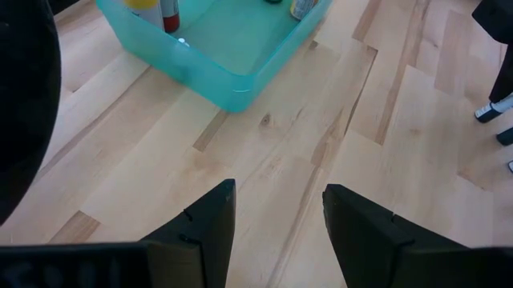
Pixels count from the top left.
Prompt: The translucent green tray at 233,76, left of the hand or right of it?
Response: left

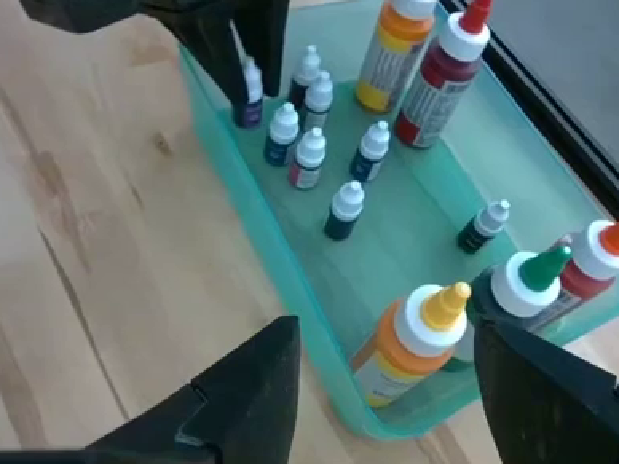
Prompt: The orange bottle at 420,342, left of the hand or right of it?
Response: right

